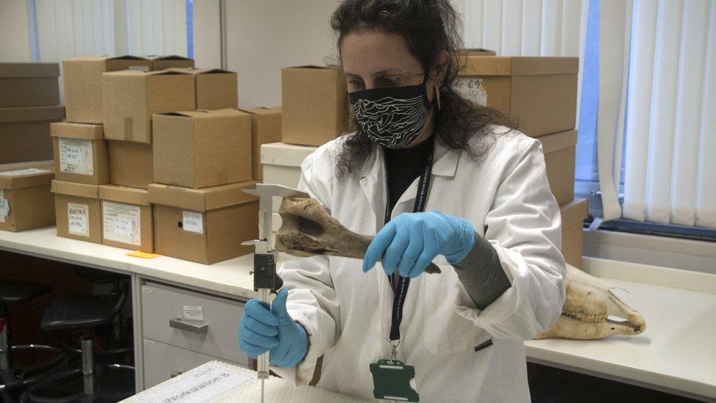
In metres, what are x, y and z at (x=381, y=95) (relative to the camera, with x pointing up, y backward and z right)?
(0.20, -1.28, 0.04)

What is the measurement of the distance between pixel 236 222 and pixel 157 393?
3.75 feet

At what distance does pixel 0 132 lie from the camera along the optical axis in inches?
130

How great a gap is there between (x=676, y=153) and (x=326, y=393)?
1540 millimetres

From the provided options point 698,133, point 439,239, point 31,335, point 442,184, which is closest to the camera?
point 439,239

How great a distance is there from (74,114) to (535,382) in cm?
195

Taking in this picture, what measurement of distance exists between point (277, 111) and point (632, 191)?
131cm

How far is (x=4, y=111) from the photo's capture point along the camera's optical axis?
129 inches

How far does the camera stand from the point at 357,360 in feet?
4.36

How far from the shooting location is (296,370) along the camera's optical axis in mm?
1292

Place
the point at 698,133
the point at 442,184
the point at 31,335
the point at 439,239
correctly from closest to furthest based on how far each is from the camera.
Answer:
the point at 439,239
the point at 442,184
the point at 698,133
the point at 31,335

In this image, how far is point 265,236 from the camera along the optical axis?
3.65ft

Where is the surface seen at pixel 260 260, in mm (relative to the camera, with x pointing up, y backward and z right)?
(-96, -1114, -157)

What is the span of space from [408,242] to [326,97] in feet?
3.89

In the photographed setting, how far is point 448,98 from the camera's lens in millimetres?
1386

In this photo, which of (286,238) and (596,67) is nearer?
(286,238)

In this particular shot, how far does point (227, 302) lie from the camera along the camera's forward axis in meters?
2.17

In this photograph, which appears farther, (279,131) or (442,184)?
(279,131)

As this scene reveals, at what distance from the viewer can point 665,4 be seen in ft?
7.27

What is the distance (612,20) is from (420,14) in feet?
4.28

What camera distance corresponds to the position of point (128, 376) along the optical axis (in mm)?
3246

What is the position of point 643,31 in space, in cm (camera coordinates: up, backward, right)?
(56, -226, 94)

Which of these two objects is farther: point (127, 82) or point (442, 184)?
point (127, 82)
